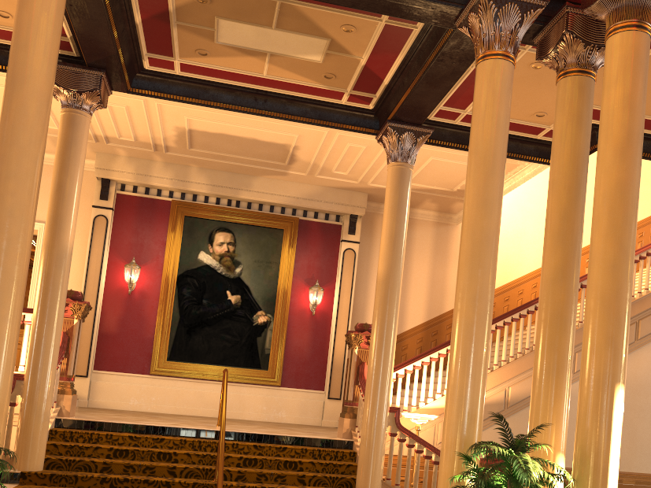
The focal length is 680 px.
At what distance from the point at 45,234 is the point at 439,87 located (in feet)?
16.7

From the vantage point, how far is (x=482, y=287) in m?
6.02

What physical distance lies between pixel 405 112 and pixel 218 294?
6.08m

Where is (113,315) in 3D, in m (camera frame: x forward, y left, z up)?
(13.27, 4.05, -1.38)

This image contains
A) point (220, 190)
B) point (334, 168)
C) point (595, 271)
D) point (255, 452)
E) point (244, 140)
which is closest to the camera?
point (595, 271)

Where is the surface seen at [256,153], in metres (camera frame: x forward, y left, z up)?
(12.64, 1.24, 1.57)

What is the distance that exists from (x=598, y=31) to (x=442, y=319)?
346 inches

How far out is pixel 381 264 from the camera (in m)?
9.33

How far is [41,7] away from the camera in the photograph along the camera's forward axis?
5.85 meters

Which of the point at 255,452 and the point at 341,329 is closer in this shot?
the point at 255,452

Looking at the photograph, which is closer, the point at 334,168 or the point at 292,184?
the point at 334,168

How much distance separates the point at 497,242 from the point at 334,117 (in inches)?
173

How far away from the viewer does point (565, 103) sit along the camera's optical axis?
6.60 metres

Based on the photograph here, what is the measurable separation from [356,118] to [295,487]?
5.16m

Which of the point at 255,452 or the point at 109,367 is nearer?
the point at 255,452

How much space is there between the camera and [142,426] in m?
9.35

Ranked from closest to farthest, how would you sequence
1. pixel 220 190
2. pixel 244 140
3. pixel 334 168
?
1. pixel 244 140
2. pixel 334 168
3. pixel 220 190

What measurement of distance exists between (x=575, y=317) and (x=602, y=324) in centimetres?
87

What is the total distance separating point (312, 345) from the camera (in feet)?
45.3

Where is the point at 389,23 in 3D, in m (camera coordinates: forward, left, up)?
(7.76, -0.66, 2.34)

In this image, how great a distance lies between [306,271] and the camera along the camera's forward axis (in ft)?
46.2

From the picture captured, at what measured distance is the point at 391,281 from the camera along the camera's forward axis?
9215 millimetres

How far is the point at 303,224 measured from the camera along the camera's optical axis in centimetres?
1427
